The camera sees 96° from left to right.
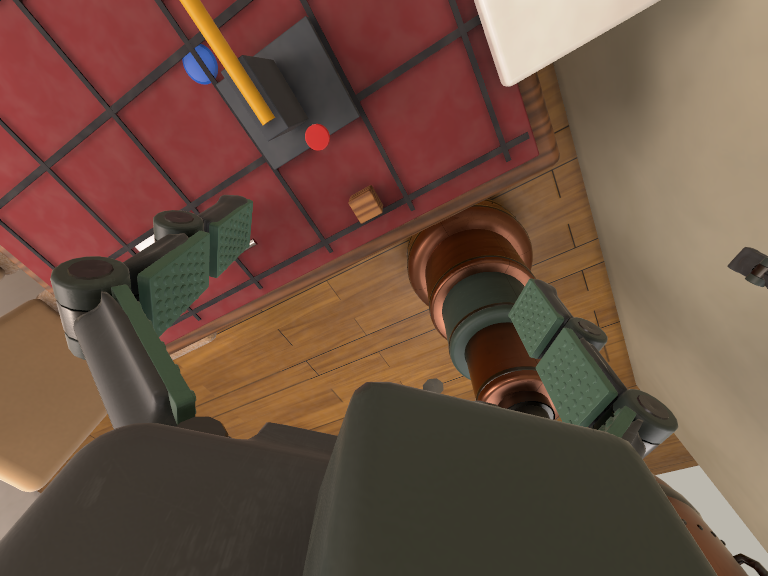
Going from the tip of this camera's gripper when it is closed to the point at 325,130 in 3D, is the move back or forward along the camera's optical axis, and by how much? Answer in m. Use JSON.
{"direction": "forward", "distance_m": 0.276}

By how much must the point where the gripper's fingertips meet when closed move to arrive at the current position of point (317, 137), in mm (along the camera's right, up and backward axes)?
(-91, 185, -281)

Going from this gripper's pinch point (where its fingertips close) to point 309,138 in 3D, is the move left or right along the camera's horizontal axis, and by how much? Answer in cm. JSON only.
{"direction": "left", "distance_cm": 10.2}

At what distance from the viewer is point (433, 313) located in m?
1.201

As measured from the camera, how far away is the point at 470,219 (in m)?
1.303

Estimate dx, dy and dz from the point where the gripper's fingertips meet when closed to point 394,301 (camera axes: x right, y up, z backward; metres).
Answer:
(0.050, -0.082, -1.570)

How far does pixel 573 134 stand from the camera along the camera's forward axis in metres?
1.297

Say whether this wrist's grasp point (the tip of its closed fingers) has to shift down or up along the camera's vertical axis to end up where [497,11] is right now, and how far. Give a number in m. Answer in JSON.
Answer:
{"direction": "up", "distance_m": 0.385}

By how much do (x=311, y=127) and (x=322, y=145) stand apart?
25 mm

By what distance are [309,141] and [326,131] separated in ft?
0.088

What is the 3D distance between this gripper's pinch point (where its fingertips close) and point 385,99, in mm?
535

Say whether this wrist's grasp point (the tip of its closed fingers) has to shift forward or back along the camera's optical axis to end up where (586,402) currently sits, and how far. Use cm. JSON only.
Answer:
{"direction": "back", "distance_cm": 5.4}

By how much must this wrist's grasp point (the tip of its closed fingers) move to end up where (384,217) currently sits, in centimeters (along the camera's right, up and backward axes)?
(-0.2, 13.4, -54.2)

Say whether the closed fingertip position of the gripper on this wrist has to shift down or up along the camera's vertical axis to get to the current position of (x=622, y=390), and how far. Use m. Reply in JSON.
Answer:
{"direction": "down", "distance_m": 0.048}

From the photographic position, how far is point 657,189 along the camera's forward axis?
3.057 feet

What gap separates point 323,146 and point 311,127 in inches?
1.05

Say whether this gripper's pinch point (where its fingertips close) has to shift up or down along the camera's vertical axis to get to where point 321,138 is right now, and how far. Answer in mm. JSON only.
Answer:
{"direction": "up", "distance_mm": 184}

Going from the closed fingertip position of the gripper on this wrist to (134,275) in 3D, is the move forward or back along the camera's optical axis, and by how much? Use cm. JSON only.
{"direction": "back", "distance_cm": 7.1}

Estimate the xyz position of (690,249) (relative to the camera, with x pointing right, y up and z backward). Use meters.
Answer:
(0.811, 0.102, -0.908)

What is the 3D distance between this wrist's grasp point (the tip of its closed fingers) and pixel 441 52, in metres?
0.550
